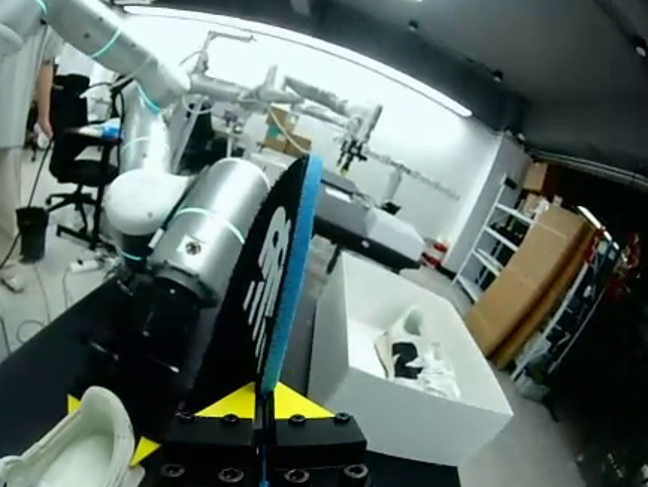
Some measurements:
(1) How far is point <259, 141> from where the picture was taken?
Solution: 4.37 m
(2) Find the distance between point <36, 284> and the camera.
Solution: 1.16 m
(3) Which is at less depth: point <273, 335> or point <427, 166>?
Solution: point <273, 335>
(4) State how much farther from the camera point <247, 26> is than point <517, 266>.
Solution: 0.97 m
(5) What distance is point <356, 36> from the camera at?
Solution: 4.17 m
